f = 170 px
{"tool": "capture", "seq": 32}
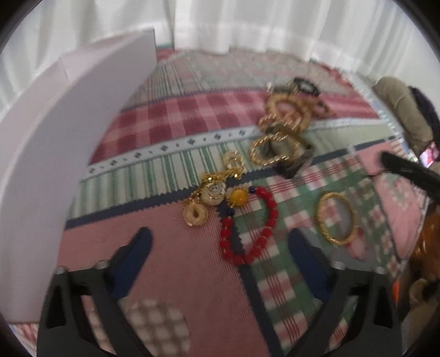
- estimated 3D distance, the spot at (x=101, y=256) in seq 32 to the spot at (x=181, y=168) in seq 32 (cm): 13
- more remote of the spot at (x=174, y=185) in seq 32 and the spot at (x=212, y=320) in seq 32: spot at (x=174, y=185) in seq 32
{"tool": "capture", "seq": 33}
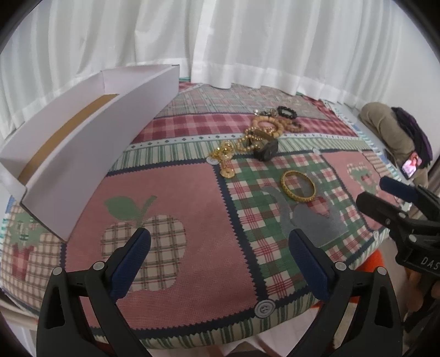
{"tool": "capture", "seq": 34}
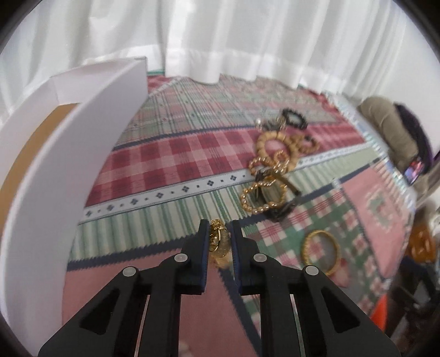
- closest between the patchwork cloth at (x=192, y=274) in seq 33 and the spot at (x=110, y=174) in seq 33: patchwork cloth at (x=192, y=274) in seq 33
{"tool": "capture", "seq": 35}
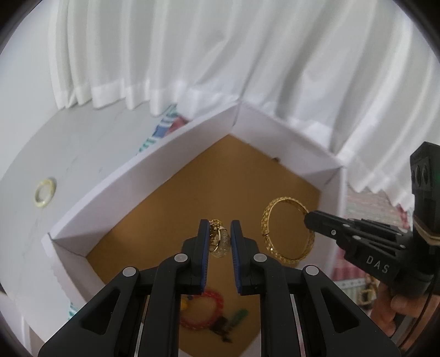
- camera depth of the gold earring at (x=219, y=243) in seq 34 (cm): 13
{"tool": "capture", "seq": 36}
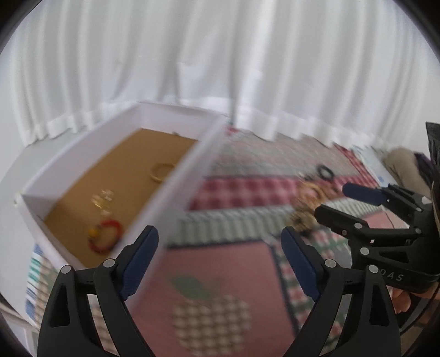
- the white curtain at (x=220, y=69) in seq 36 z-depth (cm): 49
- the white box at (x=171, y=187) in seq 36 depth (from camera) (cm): 23
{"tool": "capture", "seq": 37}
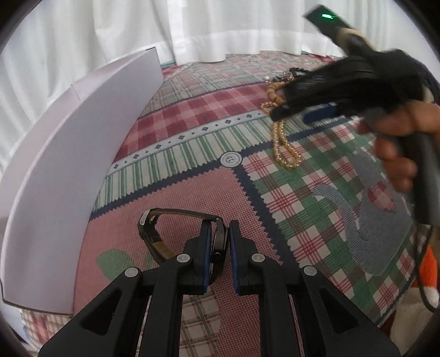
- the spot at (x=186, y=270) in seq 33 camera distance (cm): 16
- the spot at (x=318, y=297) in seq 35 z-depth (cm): 5
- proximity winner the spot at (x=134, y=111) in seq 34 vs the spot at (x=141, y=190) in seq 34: spot at (x=141, y=190) in seq 34
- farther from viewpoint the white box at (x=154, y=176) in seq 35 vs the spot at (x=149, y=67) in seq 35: spot at (x=149, y=67) in seq 35
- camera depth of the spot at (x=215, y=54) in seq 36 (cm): 45
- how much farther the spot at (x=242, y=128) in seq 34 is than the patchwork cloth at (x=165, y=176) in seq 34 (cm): 8
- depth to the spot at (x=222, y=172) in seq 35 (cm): 36
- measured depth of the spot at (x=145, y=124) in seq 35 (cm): 44
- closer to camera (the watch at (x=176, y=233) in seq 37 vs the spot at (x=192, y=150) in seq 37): watch at (x=176, y=233) in seq 37
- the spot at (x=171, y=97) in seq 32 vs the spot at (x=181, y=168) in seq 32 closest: spot at (x=181, y=168) in seq 32
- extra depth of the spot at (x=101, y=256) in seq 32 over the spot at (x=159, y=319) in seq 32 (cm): 2
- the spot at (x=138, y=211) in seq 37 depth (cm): 16
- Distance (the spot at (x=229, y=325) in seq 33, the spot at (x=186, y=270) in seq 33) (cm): 8
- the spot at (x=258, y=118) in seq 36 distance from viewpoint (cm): 54
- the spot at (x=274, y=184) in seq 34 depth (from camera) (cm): 23
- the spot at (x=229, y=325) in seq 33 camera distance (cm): 13
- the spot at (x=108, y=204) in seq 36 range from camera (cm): 30
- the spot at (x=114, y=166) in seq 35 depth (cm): 33
